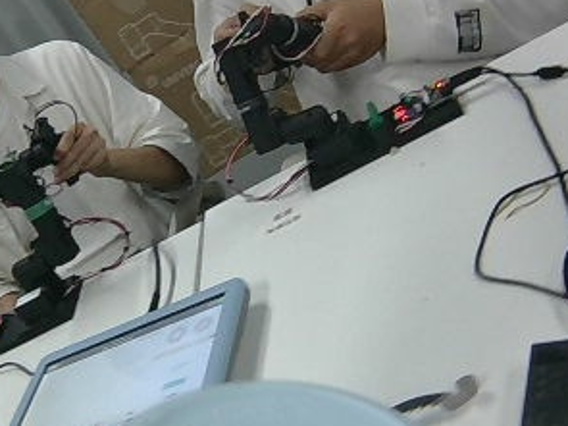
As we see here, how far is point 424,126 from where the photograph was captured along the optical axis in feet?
3.50

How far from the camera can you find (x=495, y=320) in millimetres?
775

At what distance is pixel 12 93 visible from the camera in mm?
1474

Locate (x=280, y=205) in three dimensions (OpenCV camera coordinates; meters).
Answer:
(-0.005, -0.010, 1.119)

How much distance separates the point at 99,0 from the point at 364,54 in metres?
1.75

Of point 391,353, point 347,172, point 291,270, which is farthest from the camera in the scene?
point 347,172

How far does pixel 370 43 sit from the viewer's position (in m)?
1.26

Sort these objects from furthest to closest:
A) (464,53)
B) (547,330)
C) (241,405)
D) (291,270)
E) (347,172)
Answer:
(464,53)
(347,172)
(291,270)
(547,330)
(241,405)

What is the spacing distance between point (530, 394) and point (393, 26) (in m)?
0.72

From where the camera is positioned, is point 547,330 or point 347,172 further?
point 347,172

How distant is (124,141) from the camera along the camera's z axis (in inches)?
59.65

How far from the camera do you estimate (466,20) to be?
49.14 inches

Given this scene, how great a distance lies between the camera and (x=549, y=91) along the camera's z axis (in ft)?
3.28

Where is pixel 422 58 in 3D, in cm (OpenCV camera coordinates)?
(19.3, -21.6, 127.2)

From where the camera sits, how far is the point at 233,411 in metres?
0.14

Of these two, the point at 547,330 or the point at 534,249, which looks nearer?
the point at 547,330

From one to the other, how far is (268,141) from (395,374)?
1.315 feet

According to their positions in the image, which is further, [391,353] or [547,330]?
[391,353]

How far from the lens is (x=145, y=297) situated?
1109 mm

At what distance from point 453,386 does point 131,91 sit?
0.99 m

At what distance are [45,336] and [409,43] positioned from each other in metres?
0.64

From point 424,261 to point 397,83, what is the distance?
1.557 feet

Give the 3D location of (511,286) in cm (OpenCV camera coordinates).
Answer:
(19.5, 6.3, 79.7)
